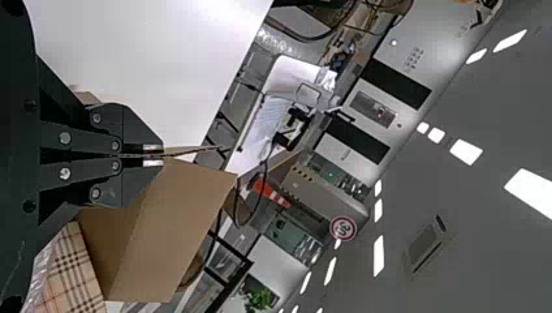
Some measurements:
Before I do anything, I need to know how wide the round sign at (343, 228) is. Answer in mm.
roughly 421mm

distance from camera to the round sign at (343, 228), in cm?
Its depth is about 490.2cm.

